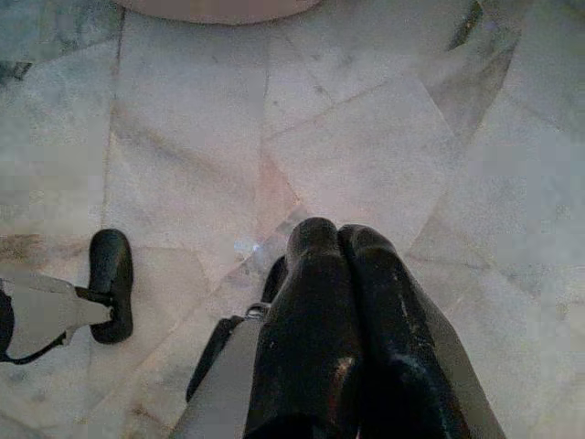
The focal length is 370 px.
Taking depth into account, the point at [421, 264] and the point at [277, 58] are 43.0 centimeters apart.
The camera's distance to the point at [562, 133] comes out to 61.0 centimeters.
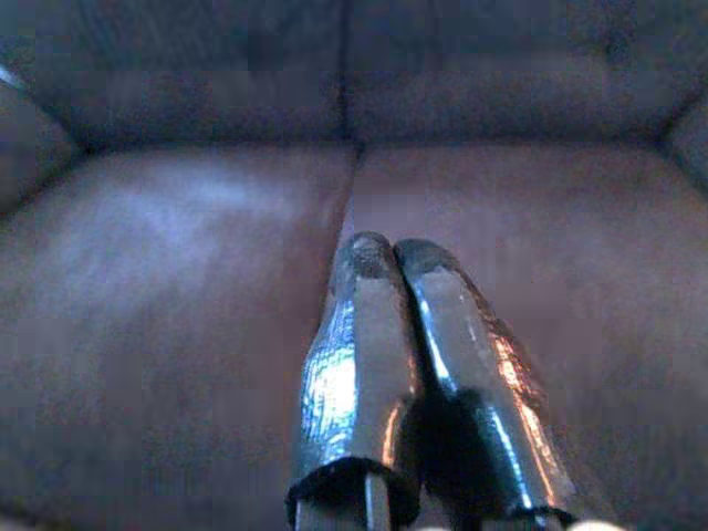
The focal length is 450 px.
Taking depth into account, the point at [576, 200] and the point at [508, 336] are 51.9 centimeters apart.
The camera's distance to the point at [160, 409] comes out to 39.7 centimeters.
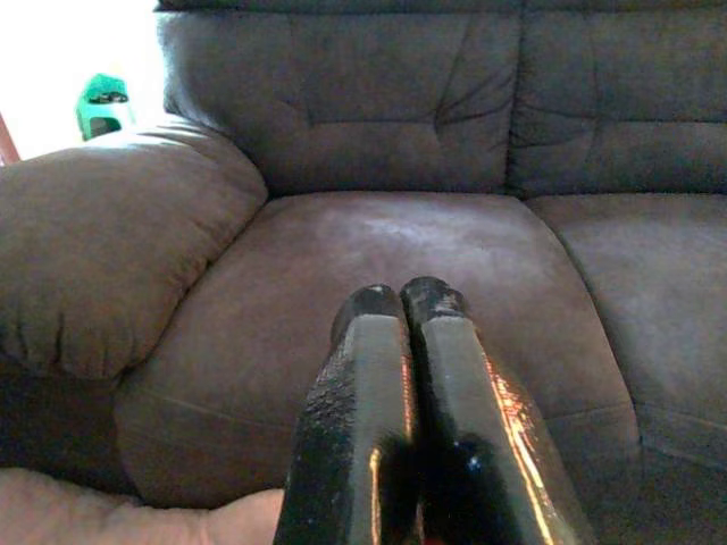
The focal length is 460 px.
Taking depth into account, the point at [275, 42] and the point at [700, 437] are 81.9 centimeters apart.
The camera's distance to the point at [322, 128] comes out to 81.8 centimeters.
